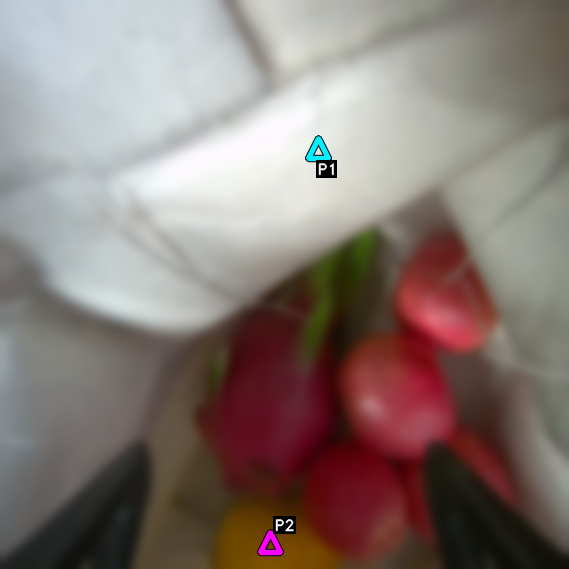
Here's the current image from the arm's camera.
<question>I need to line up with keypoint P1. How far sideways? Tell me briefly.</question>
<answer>Should be 0.007 meters to the right.</answer>
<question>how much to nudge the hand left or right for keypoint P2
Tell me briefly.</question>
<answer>Close to 0.007 meters to the left.</answer>
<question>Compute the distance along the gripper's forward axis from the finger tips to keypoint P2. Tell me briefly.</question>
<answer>About 0.042 meters along the axis.</answer>
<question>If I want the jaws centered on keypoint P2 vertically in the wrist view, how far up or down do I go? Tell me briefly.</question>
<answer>0.129 meters down.</answer>
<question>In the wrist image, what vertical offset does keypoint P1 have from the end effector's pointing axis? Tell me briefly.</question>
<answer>Move 0.081 meters up.</answer>
